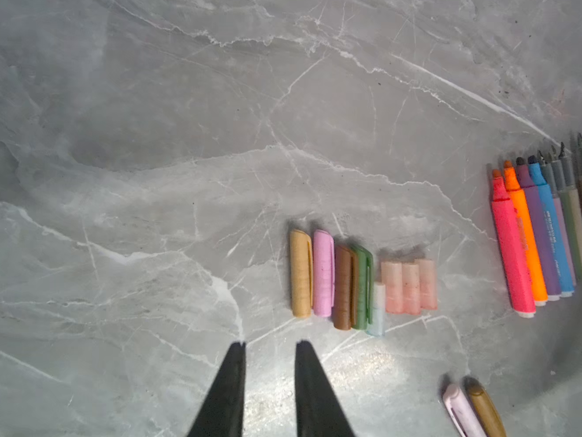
Q1. Does moving the loose caps near (363, 285) rightward, as the camera sees it, eat into the gap between it and the uncapped pens near (551, 228)?
A1. Yes

Q2. Would a leftward swipe starting at the loose caps near (363, 285), as seen by the camera, head toward the uncapped pens near (551, 228)?
A2. No

